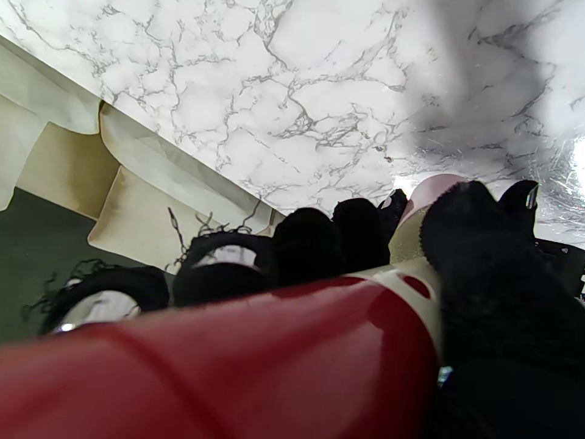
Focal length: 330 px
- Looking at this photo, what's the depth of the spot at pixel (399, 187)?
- 48.2 cm
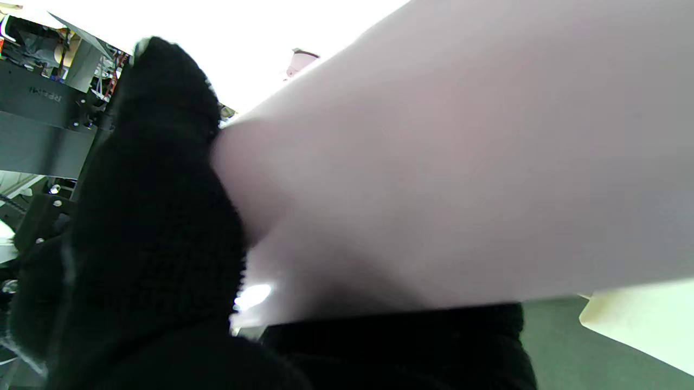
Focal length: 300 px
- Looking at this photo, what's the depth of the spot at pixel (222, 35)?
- 38.0 cm
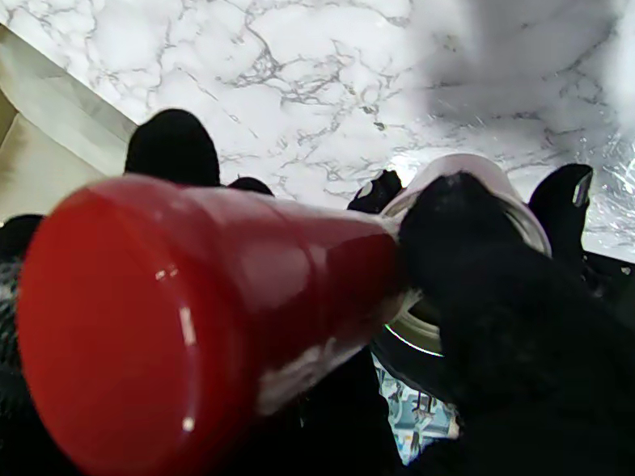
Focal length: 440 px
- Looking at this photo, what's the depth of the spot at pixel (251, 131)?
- 47.4 cm
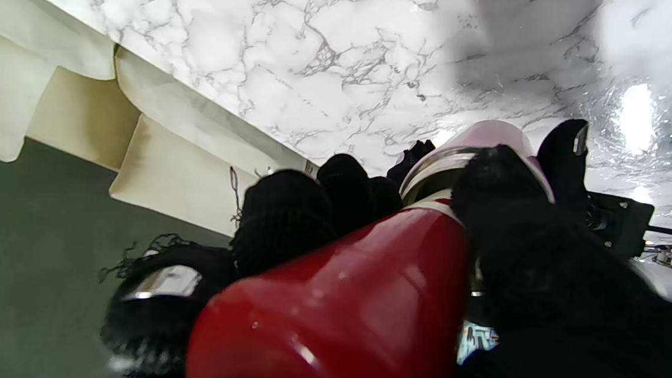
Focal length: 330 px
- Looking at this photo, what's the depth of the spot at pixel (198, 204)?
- 63.6 cm
